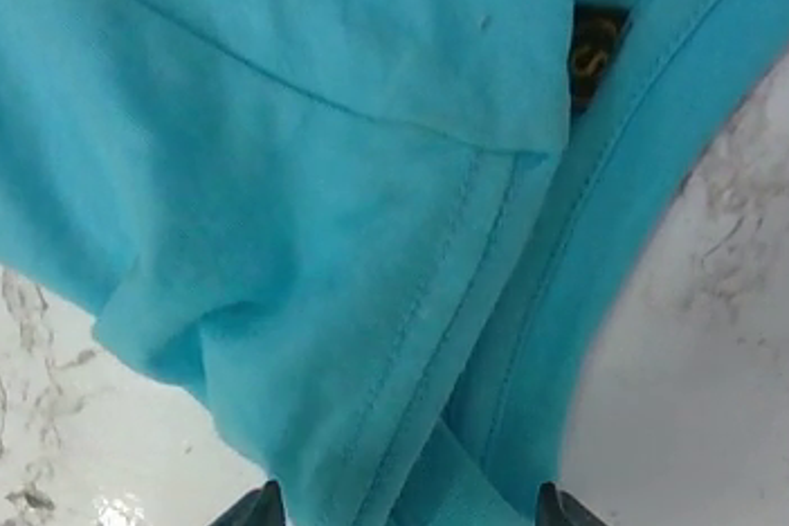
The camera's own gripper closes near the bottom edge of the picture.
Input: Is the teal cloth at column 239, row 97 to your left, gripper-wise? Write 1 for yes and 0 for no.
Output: 1
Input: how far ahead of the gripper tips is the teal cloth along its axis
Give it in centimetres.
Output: 5.1 cm forward.
